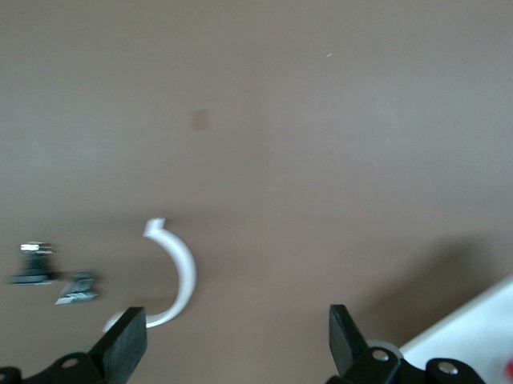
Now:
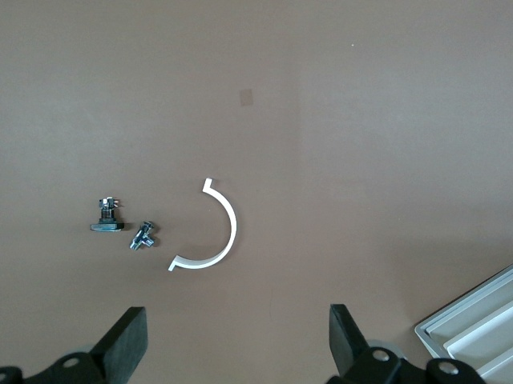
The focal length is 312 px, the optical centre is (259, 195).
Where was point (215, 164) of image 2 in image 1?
[165, 200]
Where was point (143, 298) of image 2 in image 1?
hidden
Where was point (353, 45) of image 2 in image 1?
[329, 55]
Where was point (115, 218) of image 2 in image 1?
[43, 267]
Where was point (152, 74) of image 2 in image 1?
[86, 93]
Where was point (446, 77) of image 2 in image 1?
[442, 93]
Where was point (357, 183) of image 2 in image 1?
[338, 221]
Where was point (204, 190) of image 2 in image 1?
[152, 232]
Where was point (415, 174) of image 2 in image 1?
[408, 209]
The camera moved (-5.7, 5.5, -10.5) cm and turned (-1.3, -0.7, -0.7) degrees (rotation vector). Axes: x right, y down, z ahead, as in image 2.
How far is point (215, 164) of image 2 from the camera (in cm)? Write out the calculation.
Same point in image 1: (165, 200)
Lens distortion: small
With the camera's turn undone = (165, 200) rotated by (1.3, 0.7, 0.7) degrees = (169, 192)
Shift in x = 169 - 215 = -46 px
Pixels from centre = 169 - 259 = -90 px
Depth = (focal length * move right - pixels from centre * move ahead) / shift = (312 * (-5.7) - (-90) * (-10.5)) / (-46) = (-1778.4 - 945) / (-46) = -2723.4 / (-46) = 59.2 cm
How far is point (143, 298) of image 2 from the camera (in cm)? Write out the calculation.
Same point in image 1: hidden, so can't triangulate
Depth ≈ 62.9 cm
